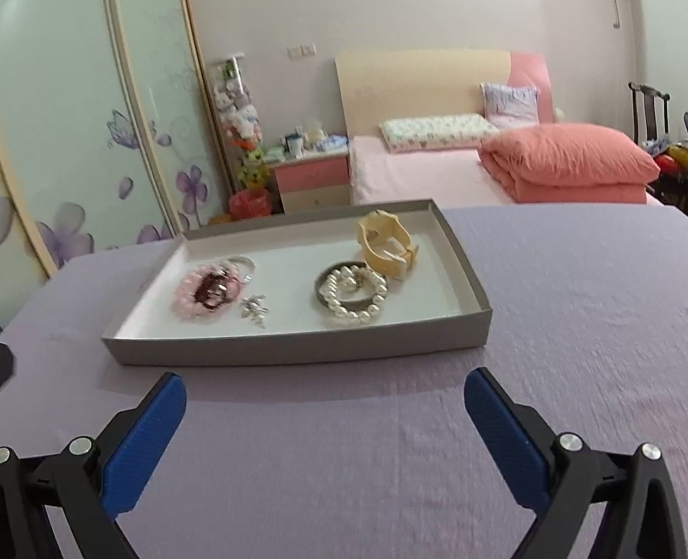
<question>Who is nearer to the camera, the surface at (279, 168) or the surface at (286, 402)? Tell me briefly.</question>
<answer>It looks like the surface at (286, 402) is nearer.</answer>
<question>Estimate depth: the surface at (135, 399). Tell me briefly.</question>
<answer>I'd estimate 9 inches.</answer>
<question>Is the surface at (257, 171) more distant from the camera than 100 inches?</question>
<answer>No</answer>
